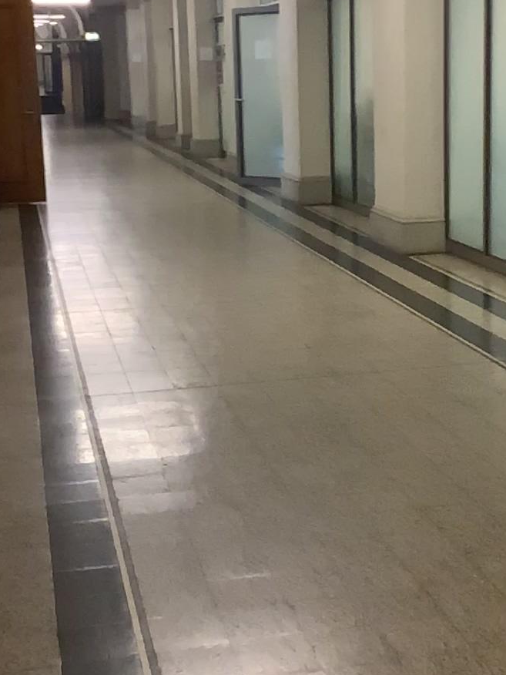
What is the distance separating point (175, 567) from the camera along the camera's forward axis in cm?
374

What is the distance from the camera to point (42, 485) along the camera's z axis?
4.44 meters

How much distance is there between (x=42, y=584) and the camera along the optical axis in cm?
365

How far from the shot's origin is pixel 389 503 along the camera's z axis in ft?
13.8

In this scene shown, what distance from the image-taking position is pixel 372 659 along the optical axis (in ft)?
10.3
